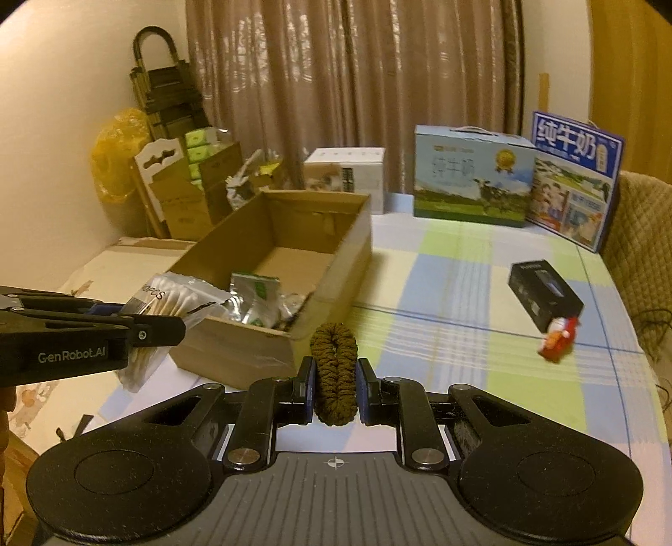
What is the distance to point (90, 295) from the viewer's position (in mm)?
1058

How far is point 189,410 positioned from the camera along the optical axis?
0.255 ft

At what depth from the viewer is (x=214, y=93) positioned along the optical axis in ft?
5.23

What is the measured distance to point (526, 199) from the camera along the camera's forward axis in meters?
0.59

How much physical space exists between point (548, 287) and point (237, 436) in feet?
1.64

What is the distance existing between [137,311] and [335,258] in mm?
237

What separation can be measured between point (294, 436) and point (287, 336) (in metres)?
0.13

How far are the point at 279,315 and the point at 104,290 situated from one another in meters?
1.10

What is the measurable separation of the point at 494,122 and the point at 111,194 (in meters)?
1.89

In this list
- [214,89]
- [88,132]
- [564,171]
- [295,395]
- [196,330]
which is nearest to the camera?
[295,395]

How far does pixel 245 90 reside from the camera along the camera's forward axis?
1515 millimetres

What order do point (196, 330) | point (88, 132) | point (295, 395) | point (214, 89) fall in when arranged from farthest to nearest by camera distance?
point (214, 89) > point (88, 132) > point (196, 330) > point (295, 395)

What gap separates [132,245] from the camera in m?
1.35

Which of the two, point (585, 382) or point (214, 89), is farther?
point (214, 89)

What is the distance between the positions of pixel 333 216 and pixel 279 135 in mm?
1379

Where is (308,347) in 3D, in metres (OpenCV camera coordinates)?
(-0.029, 0.058, 0.319)

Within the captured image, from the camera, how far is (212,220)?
1.23m

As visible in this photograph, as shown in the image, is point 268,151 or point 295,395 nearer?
point 295,395

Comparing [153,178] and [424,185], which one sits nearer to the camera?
[424,185]

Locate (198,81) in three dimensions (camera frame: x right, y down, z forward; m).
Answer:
(-0.900, -1.375, 1.573)

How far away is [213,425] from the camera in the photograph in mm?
74

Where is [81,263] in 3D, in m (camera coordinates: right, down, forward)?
(-1.342, -0.144, 1.244)

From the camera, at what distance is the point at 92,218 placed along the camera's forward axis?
1.25 m
